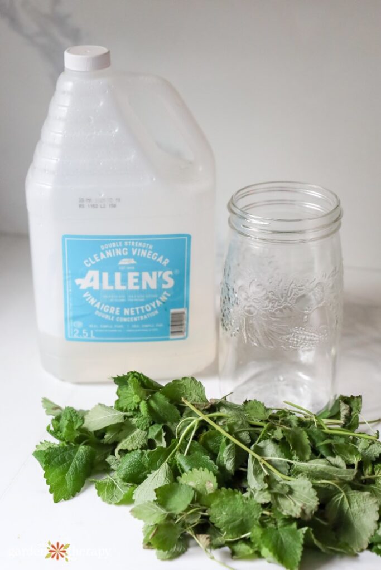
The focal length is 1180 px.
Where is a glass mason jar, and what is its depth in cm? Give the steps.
Location: (281, 294)
Edge pixels: (278, 406), (286, 182)
Apparent size = √((286 - 278)² + (406 - 182)²) = 224 px
Actual size ≈ 18.2 cm
Depth = focal length × actual size / apparent size = 1180 × 18.2 / 224 = 95.9 cm
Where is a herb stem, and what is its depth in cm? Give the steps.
Location: (236, 441)
Edge pixels: (183, 400), (291, 480)
Apparent size = √((291 - 183)² + (480 - 400)²) = 134 px
Actual size ≈ 9.5 cm
Depth = focal length × actual size / apparent size = 1180 × 9.5 / 134 = 83.7 cm
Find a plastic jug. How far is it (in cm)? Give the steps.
Location: (121, 228)
Edge pixels: (108, 50), (128, 369)
Apparent size = √((128 - 108)² + (369 - 50)²) = 320 px
Actual size ≈ 25.7 cm
Depth = focal length × actual size / apparent size = 1180 × 25.7 / 320 = 94.8 cm
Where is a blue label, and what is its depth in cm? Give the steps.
Location: (126, 287)
Edge pixels: (64, 289), (188, 285)
Apparent size = √((188 - 64)² + (289 - 285)²) = 124 px
Actual size ≈ 10.0 cm
Depth = focal length × actual size / apparent size = 1180 × 10.0 / 124 = 95.2 cm
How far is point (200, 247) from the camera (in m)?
0.959
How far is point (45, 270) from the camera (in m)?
0.957
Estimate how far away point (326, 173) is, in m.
1.110
